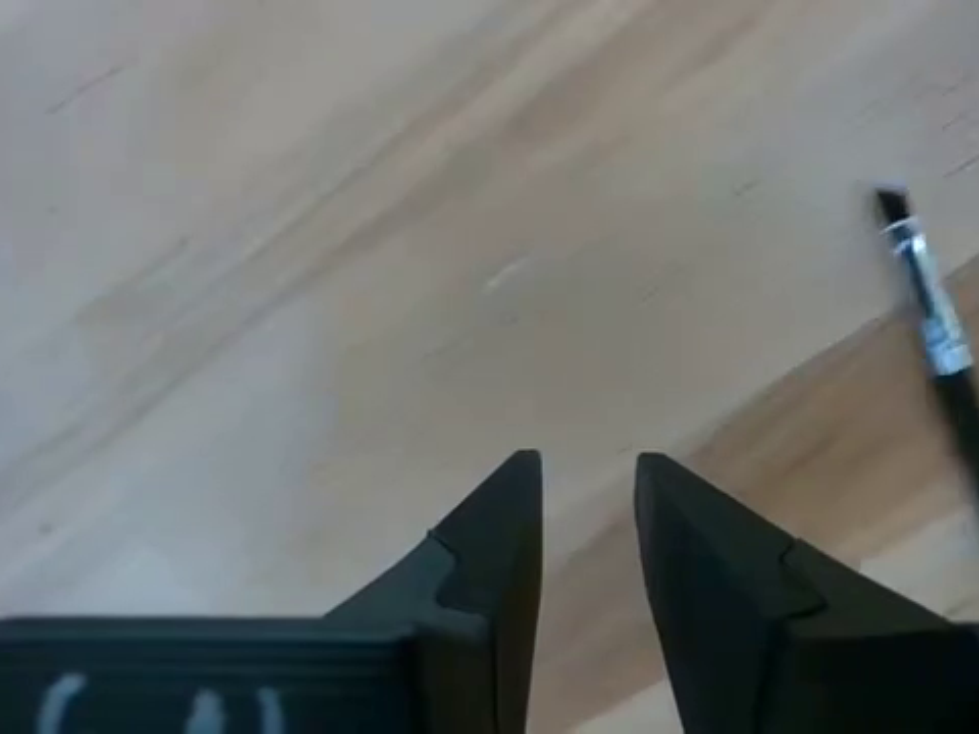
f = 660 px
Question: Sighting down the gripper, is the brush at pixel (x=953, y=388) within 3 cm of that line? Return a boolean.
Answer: False

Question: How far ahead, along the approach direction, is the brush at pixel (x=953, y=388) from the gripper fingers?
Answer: About 2 cm.

